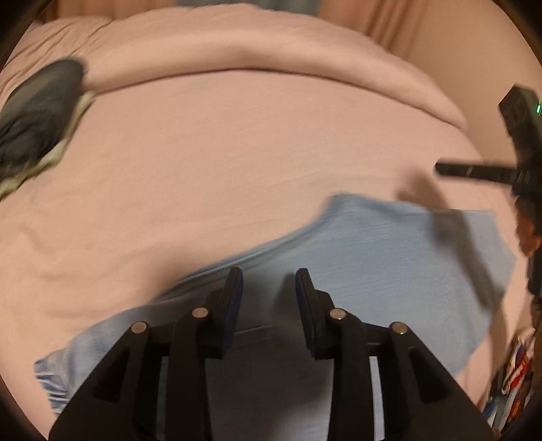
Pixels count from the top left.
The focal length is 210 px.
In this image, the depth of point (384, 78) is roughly 36cm.
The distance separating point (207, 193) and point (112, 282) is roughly 12cm.
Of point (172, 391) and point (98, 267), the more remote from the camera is point (98, 267).
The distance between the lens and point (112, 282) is 13cm.
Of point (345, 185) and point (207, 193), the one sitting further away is point (345, 185).
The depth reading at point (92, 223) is 14cm.
